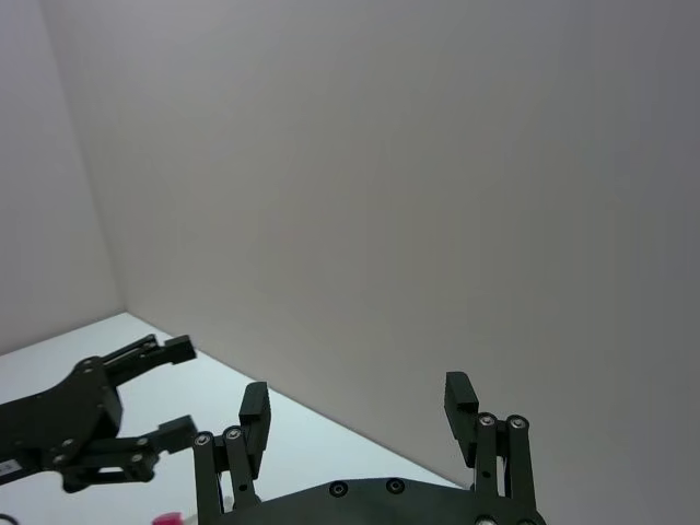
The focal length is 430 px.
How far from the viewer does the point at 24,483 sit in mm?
487

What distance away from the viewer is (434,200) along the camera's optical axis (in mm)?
328

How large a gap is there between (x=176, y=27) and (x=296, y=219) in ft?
0.863

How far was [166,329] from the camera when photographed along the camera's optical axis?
77.3 cm

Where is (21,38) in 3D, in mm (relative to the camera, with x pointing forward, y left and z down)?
(689, 526, -361)

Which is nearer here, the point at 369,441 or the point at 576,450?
the point at 576,450

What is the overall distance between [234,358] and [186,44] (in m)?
0.415

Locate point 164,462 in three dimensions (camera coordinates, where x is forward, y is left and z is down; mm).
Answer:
(488, 209, 228)

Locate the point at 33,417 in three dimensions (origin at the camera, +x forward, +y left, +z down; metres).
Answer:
(0.263, 0.194, 0.095)

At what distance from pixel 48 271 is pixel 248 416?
810 mm

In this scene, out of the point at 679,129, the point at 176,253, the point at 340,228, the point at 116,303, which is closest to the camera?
the point at 679,129

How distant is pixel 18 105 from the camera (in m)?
0.700

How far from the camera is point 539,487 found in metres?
0.340

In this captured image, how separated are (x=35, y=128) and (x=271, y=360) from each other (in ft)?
1.902

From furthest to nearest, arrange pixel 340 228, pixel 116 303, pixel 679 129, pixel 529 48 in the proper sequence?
pixel 116 303
pixel 340 228
pixel 529 48
pixel 679 129

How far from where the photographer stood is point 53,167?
2.466ft

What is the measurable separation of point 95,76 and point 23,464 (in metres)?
0.598

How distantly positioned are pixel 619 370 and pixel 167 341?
31.2cm

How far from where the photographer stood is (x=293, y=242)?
461 mm

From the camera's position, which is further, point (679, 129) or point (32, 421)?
point (32, 421)

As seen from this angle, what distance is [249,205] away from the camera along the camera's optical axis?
492 millimetres

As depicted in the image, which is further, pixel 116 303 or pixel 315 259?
pixel 116 303

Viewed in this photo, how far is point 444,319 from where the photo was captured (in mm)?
356
